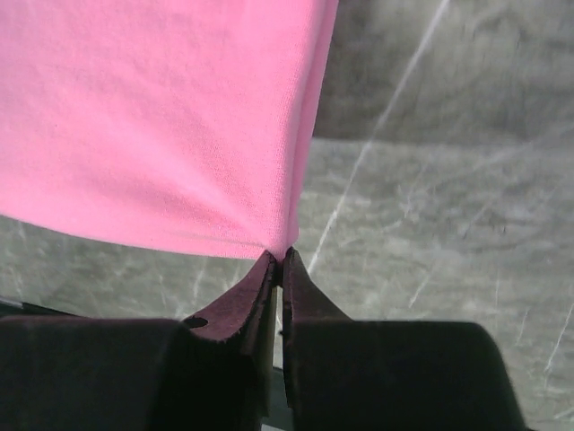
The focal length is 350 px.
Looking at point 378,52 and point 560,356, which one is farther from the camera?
point 560,356

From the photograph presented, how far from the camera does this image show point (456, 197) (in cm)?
20.1

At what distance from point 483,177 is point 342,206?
0.270 ft

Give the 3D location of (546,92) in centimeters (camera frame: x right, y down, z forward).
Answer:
(11.6, -5.6, 16.0)

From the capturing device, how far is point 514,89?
163 mm

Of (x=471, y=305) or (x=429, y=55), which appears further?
(x=471, y=305)

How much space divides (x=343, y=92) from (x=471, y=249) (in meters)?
0.123

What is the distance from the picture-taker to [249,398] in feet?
0.217

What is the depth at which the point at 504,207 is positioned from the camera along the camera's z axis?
0.642 ft

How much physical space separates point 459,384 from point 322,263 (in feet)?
0.756

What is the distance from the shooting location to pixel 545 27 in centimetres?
14.8

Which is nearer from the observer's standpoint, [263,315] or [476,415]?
[476,415]

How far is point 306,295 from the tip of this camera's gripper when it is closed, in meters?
0.056

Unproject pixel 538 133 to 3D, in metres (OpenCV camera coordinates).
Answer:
(0.119, -0.039, 0.170)

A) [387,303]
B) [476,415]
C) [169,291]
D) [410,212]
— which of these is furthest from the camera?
[169,291]

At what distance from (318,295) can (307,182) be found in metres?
0.137

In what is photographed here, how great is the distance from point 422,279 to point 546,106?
126 mm

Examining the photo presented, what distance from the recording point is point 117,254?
1.086 ft

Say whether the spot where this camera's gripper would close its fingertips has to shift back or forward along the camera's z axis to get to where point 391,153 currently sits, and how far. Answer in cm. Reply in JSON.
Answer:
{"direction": "forward", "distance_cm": 4.9}

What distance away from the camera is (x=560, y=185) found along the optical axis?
0.180m

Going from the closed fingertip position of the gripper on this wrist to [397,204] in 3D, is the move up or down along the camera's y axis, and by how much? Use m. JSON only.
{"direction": "up", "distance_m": 0.024}

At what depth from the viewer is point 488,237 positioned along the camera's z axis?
0.684ft

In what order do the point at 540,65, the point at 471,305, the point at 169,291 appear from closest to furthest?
the point at 540,65 < the point at 471,305 < the point at 169,291

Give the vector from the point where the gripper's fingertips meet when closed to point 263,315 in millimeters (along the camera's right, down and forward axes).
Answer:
(-2, 6, -65)

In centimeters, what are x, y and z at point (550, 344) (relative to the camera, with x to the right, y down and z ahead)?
(17.5, 8.9, 23.8)

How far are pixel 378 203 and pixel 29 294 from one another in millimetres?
454

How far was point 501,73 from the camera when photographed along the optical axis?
16.1 cm
